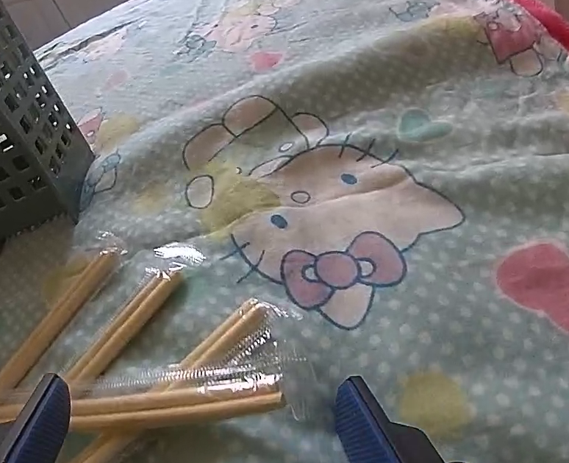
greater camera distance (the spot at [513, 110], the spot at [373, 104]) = the spot at [373, 104]
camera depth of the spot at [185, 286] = 0.161m
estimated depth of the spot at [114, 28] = 0.467m
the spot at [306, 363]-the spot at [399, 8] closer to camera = the spot at [306, 363]
